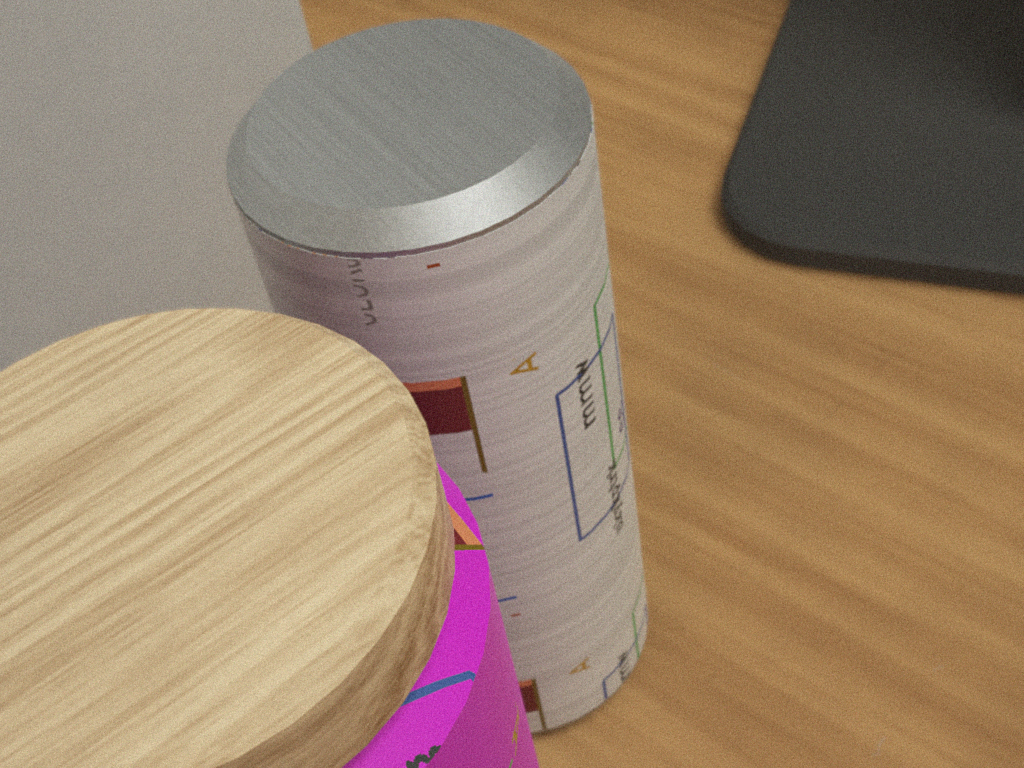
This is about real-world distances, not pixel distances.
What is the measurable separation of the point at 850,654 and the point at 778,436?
60mm

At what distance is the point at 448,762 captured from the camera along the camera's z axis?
0.14 m

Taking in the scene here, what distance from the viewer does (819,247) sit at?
0.34 metres

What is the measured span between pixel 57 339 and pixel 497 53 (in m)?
0.16

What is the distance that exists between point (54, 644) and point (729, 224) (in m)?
0.27

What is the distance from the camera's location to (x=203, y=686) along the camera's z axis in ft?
0.39

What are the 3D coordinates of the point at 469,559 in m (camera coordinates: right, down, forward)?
(-0.005, 0.019, 0.146)

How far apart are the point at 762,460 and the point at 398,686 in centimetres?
19.6

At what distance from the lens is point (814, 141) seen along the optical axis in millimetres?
372

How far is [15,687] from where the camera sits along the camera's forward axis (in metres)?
0.12

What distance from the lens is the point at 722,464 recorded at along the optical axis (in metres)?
0.31

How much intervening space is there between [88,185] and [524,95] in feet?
0.47

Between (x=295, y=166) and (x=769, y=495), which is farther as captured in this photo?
(x=769, y=495)

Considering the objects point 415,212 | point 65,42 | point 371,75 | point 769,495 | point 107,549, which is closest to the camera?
point 107,549

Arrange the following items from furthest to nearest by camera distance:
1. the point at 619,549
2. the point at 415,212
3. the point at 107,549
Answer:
the point at 619,549 → the point at 415,212 → the point at 107,549

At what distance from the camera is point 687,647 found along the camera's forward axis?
28.0 centimetres

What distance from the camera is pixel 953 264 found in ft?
1.10

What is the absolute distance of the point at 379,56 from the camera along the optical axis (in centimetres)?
20.1

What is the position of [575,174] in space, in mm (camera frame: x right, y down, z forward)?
(9, -29, 185)

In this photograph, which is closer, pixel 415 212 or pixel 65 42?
pixel 415 212

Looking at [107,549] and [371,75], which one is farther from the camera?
[371,75]

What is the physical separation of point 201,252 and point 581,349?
0.15 metres

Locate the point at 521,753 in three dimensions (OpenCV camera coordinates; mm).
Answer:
(1, 44, 162)
